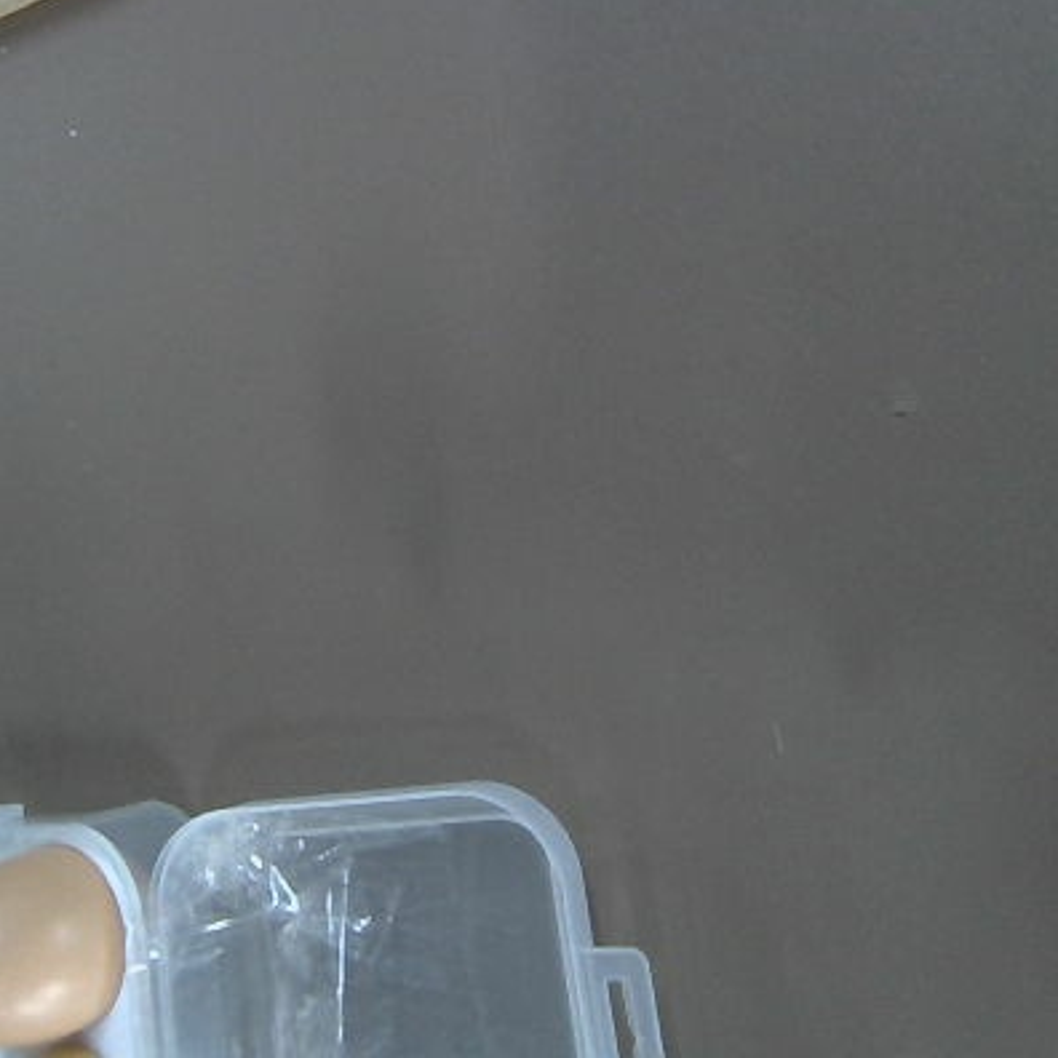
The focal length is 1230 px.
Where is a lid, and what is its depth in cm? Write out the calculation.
Position in the image: (394, 923)
Opposite edges: (156, 920), (589, 920)
Size in the image = 589 - 156 = 433 px
Physical size ≈ 10.2 cm
Depth = focal length · physical size / size in the image = 1230 · 10.2 / 433 = 29.0 cm
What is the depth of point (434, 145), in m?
0.31
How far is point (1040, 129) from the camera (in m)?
0.25
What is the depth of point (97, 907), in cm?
28.6
